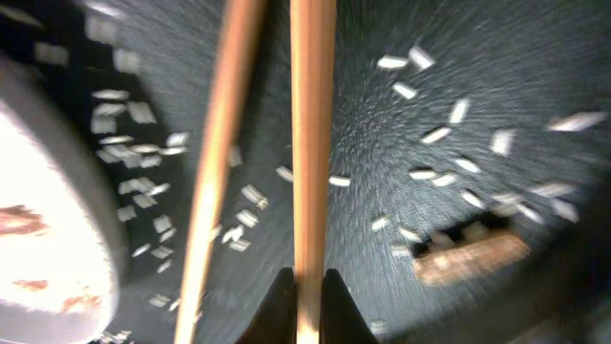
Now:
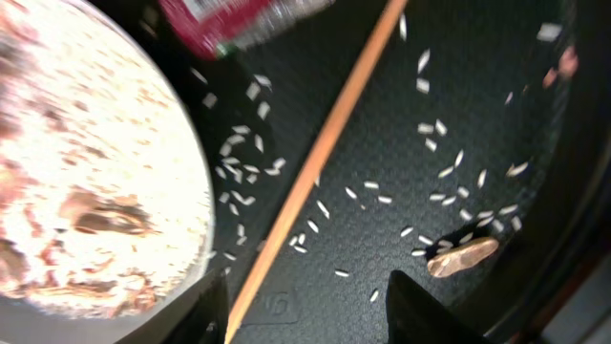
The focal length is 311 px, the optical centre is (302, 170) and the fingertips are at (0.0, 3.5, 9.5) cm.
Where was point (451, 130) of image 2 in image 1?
[441, 61]
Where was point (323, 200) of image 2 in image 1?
[249, 186]
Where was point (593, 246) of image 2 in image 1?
out of view
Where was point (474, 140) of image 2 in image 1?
[488, 76]
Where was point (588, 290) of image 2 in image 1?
out of view
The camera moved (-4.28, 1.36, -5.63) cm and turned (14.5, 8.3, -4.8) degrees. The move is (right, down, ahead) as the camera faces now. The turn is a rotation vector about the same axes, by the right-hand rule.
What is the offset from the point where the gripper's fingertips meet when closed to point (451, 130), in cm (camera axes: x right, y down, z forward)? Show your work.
In image 1: (441, 61)
Lens distortion: small
Without the rotation = (441, 61) rotated by (-14.5, -8.3, 4.8) degrees = (389, 156)
Parallax in x = 389 − 451 = -62 px
Pixels from centre = 389 − 302 = 87 px
Depth = (focal length × move right − pixels from centre × move ahead) ÷ parallax = (311 × (-4.28) − 87 × (-5.63)) ÷ (-62) = (-1331.08 − (-489.81)) ÷ (-62) = -841.27 ÷ (-62) = 13.6 cm
Right of the camera = (x − centre x) × depth ÷ focal length = (451 − 302) × 13.6 ÷ 311 = 6.5 cm
Down from the camera = (y − centre y) × depth ÷ focal length = (130 − 170) × 13.6 ÷ 311 = -1.7 cm
From the fingertips = (right, down, depth) − fingertips = (6.5, -1.7, 13.6) − (0.0, 3.5, 9.5) = (6.5, -5.2, 4.1) cm
Between the fingers? no
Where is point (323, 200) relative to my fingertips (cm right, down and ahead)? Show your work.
In image 1: (249, 186)
Lens distortion: small
Without the rotation = (249, 186) rotated by (-14.5, -8.3, 4.8) degrees = (193, 263)
Parallax in x = 193 − 323 = -130 px
Pixels from centre = 193 − 302 = -109 px
Depth = (focal length × move right − pixels from centre × move ahead) ÷ parallax = (311 × (-4.28) − (-109) × (-5.63)) ÷ (-130) = (-1331.08 − 613.67) ÷ (-130) = -1944.75 ÷ (-130) = 15.0 cm
Right of the camera = (x − centre x) × depth ÷ focal length = (323 − 302) × 15.0 ÷ 311 = 1.0 cm
Down from the camera = (y − centre y) × depth ÷ focal length = (200 − 170) × 15.0 ÷ 311 = 1.4 cm
From the fingertips = (right, down, depth) − fingertips = (1.0, 1.4, 15.0) − (0.0, 3.5, 9.5) = (1.0, -2.1, 5.5) cm
Between the fingers? no
